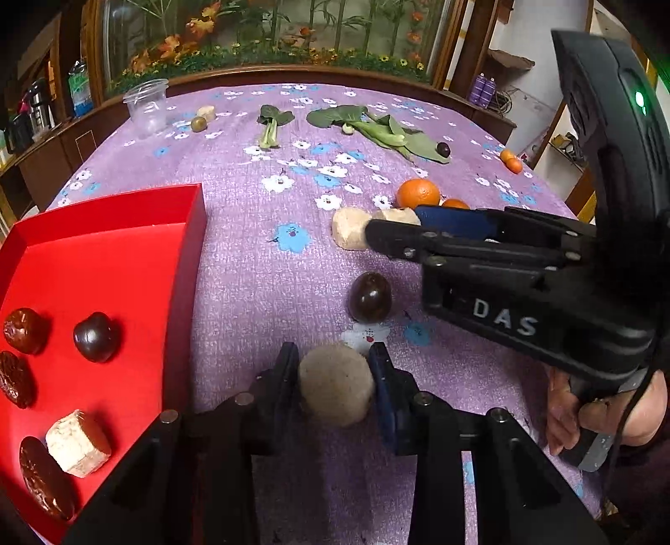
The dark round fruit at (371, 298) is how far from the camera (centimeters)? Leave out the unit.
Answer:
13.2
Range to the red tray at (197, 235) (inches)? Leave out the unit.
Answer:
5.9
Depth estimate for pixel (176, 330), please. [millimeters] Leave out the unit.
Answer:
104
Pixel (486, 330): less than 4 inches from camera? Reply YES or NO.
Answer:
YES
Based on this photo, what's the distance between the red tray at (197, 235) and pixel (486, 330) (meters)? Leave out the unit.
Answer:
0.164
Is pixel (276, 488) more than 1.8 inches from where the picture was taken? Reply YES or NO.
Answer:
YES
